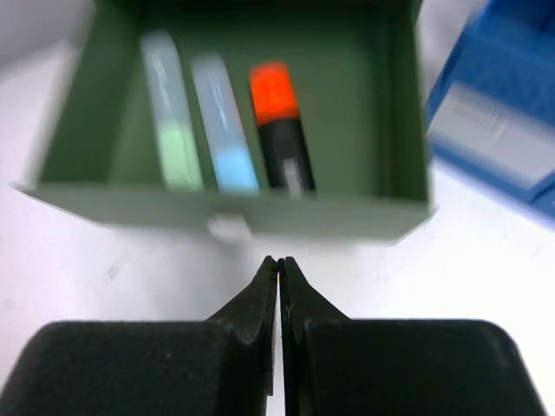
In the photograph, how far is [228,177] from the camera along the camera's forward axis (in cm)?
20.4

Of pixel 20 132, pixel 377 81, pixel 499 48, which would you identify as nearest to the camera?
pixel 499 48

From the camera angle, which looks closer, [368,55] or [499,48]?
[499,48]

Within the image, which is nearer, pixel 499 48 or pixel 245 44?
pixel 499 48

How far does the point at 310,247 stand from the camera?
0.27 meters

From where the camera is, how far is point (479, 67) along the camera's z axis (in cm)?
20.9

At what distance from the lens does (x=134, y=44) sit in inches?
9.28

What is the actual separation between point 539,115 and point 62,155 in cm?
27.8

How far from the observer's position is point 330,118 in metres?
0.23

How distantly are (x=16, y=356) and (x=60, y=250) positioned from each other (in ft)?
0.27

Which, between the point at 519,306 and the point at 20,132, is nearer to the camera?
the point at 519,306

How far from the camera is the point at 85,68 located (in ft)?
0.62

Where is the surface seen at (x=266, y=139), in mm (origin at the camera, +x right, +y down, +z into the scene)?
(-9, -44, 215)

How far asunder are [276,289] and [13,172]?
323 mm

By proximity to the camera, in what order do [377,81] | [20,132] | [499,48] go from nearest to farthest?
[499,48], [377,81], [20,132]

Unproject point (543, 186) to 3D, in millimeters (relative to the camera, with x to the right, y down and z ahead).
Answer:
(196, -18, 253)

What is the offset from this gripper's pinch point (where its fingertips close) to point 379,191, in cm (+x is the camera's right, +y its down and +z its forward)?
(6.3, -3.5, 6.6)

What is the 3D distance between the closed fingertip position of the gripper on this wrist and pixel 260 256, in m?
0.12

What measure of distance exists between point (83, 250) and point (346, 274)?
8.42 inches

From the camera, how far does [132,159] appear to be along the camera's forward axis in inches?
8.70

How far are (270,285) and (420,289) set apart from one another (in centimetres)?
18.7

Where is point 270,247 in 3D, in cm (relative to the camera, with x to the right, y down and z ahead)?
(-0.9, 3.0, 27.2)

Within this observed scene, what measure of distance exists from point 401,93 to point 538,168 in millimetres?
126

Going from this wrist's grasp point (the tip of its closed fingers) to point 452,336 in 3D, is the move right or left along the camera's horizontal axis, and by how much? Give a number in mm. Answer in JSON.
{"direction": "right", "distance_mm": 19}

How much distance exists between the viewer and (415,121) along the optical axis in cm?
17.8

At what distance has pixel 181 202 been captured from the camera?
0.16 m

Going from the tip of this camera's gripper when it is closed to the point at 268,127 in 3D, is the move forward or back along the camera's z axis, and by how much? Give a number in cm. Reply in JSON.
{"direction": "forward", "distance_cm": 6.8}
